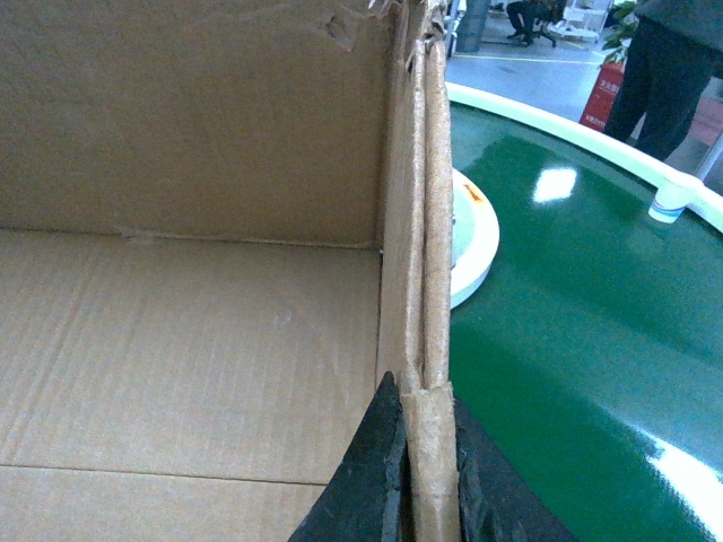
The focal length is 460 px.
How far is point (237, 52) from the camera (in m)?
0.18
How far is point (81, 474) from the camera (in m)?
0.23
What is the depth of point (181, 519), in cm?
22.3
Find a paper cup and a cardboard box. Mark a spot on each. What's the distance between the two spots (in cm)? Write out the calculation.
Paper cup: pixel (676, 192), depth ≈ 84.8 cm
Cardboard box: pixel (217, 163), depth ≈ 23.7 cm
Offset across the image ≈ 66.7 cm
Depth offset = 84.8 − 23.7 = 61.1 cm
Total distance = √(offset across the image² + depth offset²) = √(66.7² + 61.1²) = 90.5 cm
